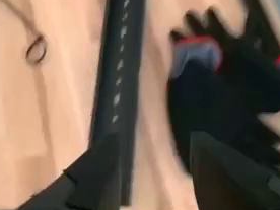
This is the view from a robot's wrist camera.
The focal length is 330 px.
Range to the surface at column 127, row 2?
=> Approximately 46.7 cm
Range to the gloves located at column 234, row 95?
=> Approximately 39.9 cm
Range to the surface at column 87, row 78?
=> Approximately 43.6 cm
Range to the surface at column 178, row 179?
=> Approximately 39.5 cm
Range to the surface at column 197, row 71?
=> Approximately 41.1 cm
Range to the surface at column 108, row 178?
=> Approximately 7.4 cm
